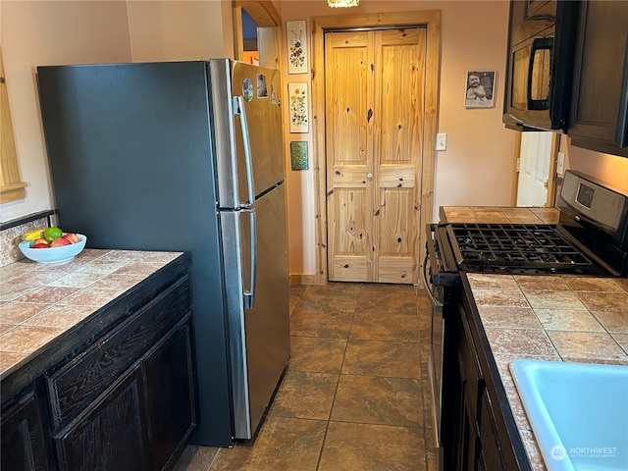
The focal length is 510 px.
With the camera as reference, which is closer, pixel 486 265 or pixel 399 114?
pixel 486 265

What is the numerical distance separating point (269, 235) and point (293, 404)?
901mm

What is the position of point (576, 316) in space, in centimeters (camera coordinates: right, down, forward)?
(70, 21, 135)

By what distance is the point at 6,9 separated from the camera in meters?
1.87

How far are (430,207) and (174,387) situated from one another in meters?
2.66

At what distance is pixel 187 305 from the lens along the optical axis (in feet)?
6.95

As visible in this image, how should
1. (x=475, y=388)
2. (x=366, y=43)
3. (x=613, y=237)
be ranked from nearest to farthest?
(x=475, y=388)
(x=613, y=237)
(x=366, y=43)

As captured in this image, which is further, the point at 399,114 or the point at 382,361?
the point at 399,114

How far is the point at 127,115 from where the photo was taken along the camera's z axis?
2000 millimetres

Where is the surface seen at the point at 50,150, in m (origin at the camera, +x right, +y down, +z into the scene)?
(-1.07, -0.35, 2.08)

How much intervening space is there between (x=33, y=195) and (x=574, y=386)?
1.99m

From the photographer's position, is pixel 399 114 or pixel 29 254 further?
pixel 399 114

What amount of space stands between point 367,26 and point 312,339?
2346mm

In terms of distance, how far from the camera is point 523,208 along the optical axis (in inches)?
107

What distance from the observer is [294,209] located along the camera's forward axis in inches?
167

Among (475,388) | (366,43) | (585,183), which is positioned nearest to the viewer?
(475,388)

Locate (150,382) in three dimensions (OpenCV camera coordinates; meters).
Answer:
(-0.59, 0.53, 1.84)

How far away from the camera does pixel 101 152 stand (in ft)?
6.72

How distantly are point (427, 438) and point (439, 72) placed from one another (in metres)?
2.65

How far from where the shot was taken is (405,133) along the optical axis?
13.1 ft

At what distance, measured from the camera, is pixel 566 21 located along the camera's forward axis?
148cm

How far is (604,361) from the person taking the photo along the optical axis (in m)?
1.12

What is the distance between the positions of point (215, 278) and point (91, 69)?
949 millimetres
